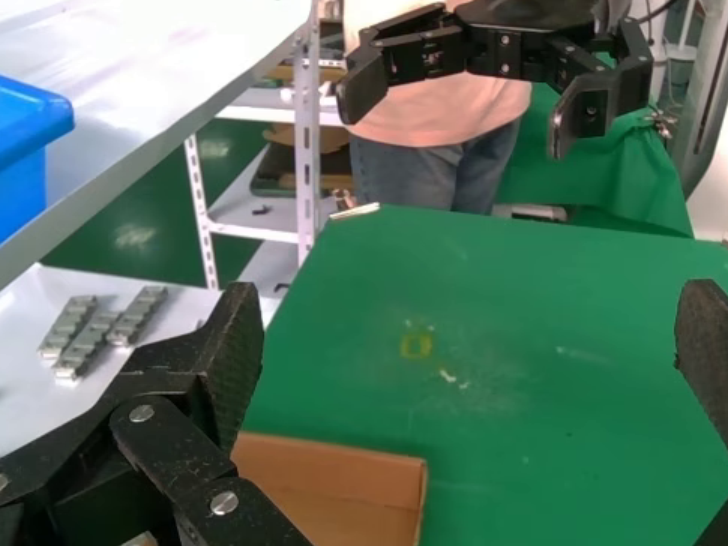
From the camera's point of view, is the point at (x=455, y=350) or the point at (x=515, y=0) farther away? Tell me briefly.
Looks like the point at (x=455, y=350).
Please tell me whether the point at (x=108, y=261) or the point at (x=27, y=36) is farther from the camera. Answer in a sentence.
My answer is the point at (x=108, y=261).
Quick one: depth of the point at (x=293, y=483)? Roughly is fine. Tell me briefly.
0.54 metres or so.
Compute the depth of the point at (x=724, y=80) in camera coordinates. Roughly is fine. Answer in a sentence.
I'd estimate 1.69 metres.
